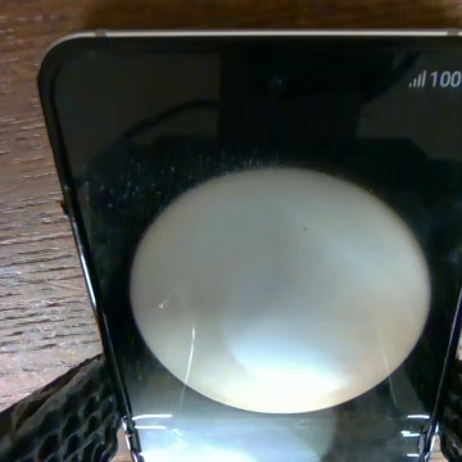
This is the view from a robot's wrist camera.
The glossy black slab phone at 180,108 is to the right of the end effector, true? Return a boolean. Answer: False
